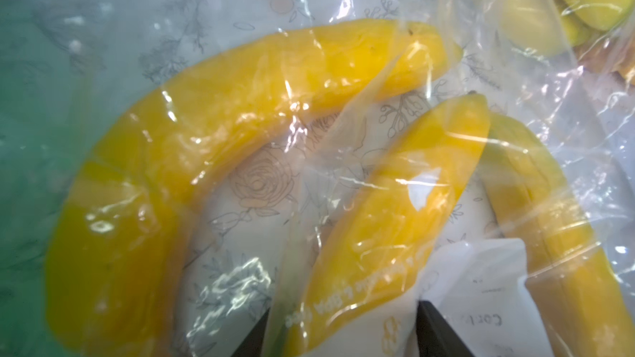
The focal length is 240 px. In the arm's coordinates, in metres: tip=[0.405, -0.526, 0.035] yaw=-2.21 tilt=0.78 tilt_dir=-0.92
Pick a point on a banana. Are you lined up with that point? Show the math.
Banana: at (287, 78)
Where the gripper would land if it went straight down: (342, 307)
Error right in the image ≈ -0.029 m
Error up in the image ≈ 0.084 m
Image right, in the arm's axes = (cos(yaw), sin(yaw)) = (cos(-2.21), sin(-2.21)) = (-0.597, -0.803)
Image up, in the arm's axes = (-sin(yaw), cos(yaw)) = (0.803, -0.597)
Move = error right × image right + error up × image up = -0.029 × (-0.597, -0.803) + 0.084 × (0.803, -0.597) = (0.085, -0.027) m
New position = tip + move = (0.405, -0.526) + (0.085, -0.027) = (0.490, -0.553) m
Length of the move = √(0.085² + (-0.027)²) = 0.089 m
Lined up (within 0.02 m)? 0.089 ≥ 0.02, so no
